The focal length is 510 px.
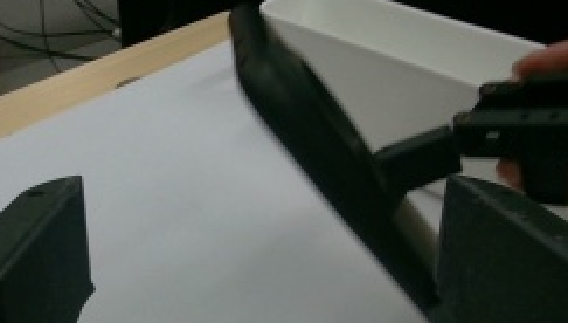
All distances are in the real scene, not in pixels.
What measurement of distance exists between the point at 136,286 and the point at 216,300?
0.156 ft

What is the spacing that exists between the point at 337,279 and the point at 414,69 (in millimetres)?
145

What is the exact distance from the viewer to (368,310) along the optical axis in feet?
0.986

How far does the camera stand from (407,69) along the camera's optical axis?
0.347 metres

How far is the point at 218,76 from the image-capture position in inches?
20.05

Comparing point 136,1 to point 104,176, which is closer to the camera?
point 104,176

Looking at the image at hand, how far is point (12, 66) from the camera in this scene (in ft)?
5.770

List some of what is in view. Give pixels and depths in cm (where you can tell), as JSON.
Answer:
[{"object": "bin", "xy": [407, 50]}, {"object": "case", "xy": [321, 141], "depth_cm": 13.4}]

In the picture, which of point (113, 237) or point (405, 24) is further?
point (405, 24)

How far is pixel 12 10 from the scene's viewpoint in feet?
6.454

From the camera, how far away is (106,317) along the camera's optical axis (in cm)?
26.9

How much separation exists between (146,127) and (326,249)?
0.187 m

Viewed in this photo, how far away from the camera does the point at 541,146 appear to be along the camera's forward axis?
0.706 ft

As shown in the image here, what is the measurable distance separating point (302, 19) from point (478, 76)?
14.9cm

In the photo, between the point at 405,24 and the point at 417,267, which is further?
the point at 405,24

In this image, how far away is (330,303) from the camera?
30.1 centimetres

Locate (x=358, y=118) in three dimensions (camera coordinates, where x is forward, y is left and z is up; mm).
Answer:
(390, -54, 32)

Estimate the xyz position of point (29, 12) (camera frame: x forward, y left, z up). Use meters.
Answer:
(1.979, 1.045, 0.611)
